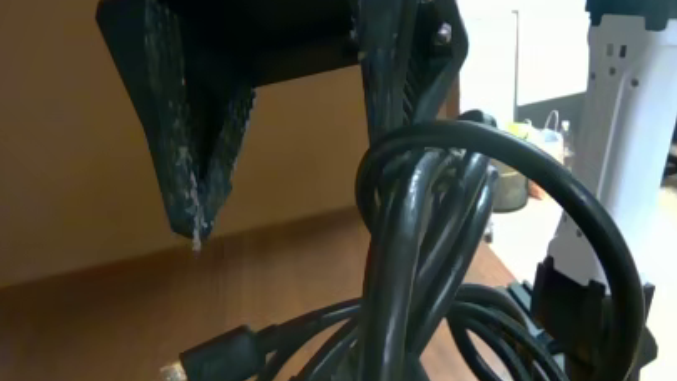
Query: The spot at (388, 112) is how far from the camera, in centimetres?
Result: 14.2 centimetres.
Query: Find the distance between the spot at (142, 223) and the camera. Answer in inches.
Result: 36.8 inches.
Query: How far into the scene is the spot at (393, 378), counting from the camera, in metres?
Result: 0.080 metres.
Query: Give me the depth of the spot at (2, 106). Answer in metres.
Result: 0.830 metres.
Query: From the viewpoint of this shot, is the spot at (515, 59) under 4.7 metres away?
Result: Yes.
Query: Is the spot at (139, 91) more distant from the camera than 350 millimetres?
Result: No.
